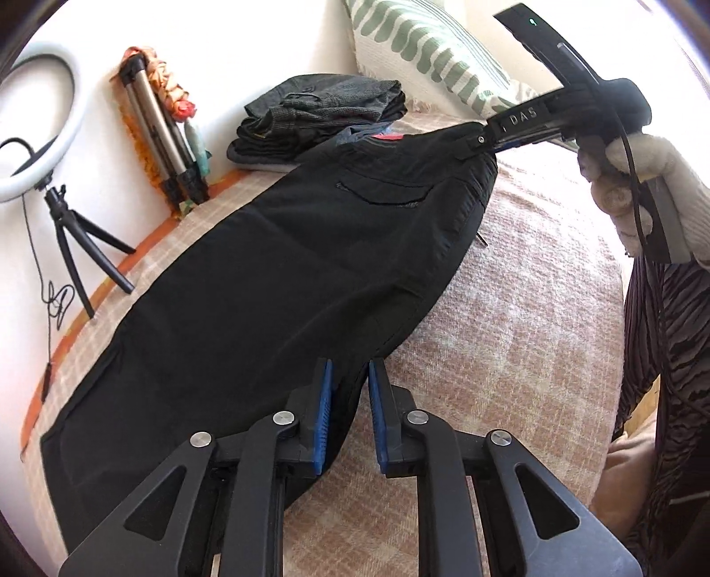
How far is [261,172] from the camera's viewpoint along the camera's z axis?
16.60 inches

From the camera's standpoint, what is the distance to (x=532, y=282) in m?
0.199

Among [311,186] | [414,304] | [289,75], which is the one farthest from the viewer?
[289,75]

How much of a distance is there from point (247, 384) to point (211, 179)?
0.456 metres

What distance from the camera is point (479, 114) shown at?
498mm

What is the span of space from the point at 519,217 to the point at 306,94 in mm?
311

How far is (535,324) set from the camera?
0.175 m

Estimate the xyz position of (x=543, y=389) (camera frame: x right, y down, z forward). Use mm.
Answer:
(131, 64, 143)

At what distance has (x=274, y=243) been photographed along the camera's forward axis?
0.243 m

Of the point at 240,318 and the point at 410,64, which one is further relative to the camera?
the point at 410,64

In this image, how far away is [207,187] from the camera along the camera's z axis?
1.344ft

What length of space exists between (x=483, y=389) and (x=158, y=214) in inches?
21.04

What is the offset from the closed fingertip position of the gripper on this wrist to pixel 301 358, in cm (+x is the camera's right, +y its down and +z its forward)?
(-3.1, 0.6, 3.6)

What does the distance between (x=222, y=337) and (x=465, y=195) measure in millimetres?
217

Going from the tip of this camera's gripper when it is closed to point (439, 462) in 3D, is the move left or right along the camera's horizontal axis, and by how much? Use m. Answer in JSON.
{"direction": "right", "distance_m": 0.023}

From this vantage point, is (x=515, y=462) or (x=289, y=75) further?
(x=289, y=75)

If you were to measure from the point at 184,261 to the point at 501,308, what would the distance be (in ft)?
0.973

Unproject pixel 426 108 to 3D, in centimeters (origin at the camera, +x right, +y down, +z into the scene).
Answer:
(18.7, -45.9, 54.2)

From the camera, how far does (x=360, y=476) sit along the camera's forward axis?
0.440 ft

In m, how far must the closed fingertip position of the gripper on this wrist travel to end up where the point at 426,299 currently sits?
0.058

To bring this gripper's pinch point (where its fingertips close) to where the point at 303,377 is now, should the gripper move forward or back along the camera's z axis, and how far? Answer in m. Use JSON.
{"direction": "forward", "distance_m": 0.029}

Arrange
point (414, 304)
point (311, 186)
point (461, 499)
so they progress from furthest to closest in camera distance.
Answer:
point (311, 186) > point (414, 304) > point (461, 499)

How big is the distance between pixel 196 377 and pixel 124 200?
0.376 metres

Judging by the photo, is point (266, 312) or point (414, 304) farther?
point (266, 312)

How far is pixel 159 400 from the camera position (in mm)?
165

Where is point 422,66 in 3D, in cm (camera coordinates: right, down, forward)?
(18.0, -56.6, 48.5)

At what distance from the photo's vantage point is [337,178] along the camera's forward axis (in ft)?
0.934
